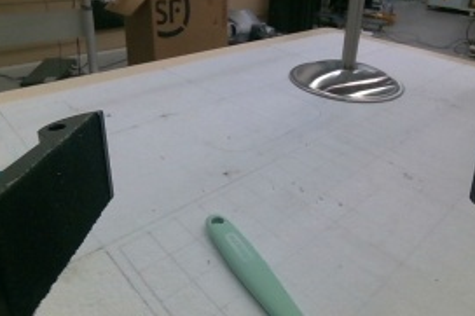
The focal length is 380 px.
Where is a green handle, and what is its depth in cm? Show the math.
Location: (248, 267)
Endpoints: (238, 279), (262, 259)
Size in the image = √((262 - 238)² + (279 - 259)²) = 31 px
Physical size ≈ 1.7 cm
Depth = focal length · physical size / size in the image = 380 · 1.7 / 31 = 20.8 cm
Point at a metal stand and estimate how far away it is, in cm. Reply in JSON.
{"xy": [346, 81], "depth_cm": 48.8}
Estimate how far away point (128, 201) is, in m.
0.26
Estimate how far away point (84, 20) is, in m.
1.89
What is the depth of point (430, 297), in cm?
20.3
